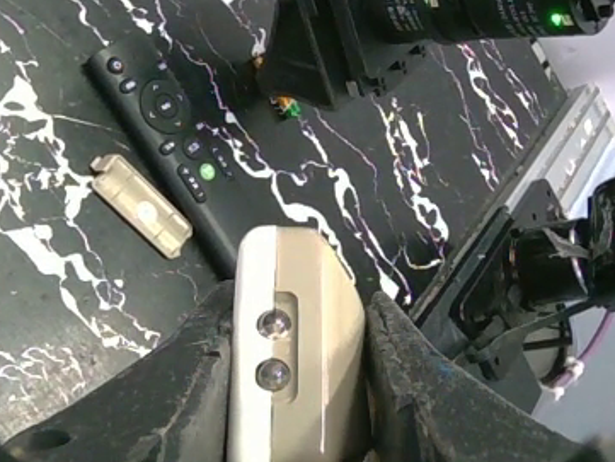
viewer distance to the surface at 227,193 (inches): 15.5
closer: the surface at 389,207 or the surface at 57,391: surface at 57,391
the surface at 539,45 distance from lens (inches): 29.9
